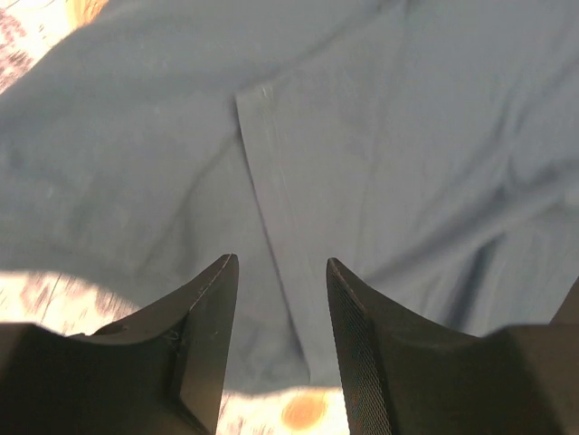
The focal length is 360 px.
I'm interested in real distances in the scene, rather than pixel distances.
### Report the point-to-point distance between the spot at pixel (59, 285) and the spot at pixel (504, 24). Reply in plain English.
They're about 327 millimeters apart.

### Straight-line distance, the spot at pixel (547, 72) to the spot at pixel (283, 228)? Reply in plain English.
It's about 218 millimeters.

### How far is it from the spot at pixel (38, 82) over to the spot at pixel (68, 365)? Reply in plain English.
roughly 192 millimeters

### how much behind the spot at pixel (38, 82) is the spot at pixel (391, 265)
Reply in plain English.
The spot at pixel (391, 265) sits 86 millimeters further back.

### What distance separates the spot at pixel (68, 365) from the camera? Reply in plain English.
Close to 40 millimeters.

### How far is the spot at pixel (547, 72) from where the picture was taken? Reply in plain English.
Roughly 249 millimeters.

